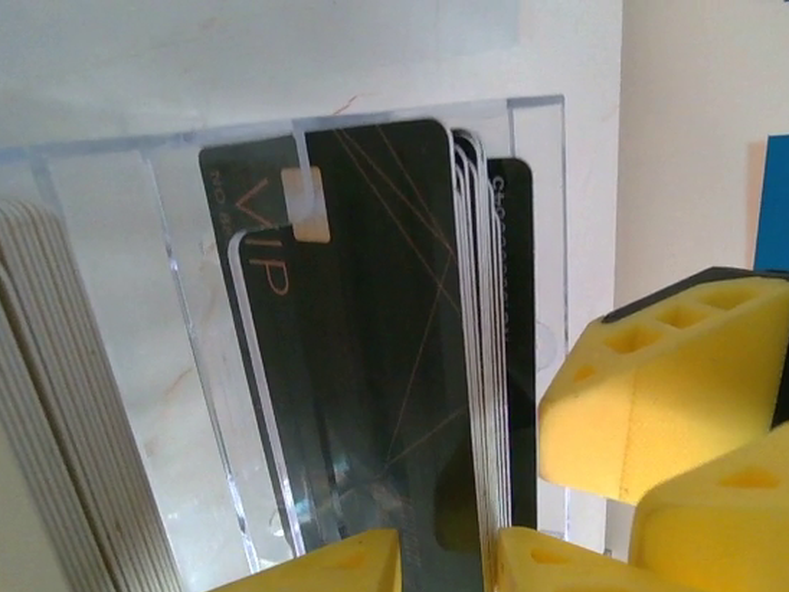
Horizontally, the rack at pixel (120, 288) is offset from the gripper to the left.
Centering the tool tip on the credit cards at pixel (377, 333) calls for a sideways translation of 1.0 centimetres left.
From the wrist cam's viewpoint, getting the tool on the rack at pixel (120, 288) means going up.
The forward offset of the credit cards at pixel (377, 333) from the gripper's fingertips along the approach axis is 0.8 centimetres.
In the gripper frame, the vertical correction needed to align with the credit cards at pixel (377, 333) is 3.7 centimetres up.
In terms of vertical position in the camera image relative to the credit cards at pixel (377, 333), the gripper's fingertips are further down.
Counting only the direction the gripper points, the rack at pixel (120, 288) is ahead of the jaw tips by 5.7 centimetres.
